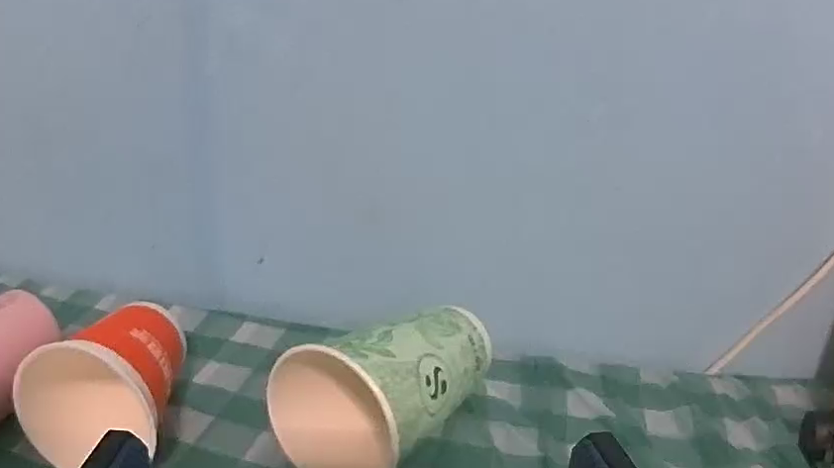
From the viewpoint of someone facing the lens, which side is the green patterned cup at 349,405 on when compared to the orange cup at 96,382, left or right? Left
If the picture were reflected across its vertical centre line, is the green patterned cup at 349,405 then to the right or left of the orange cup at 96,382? Left
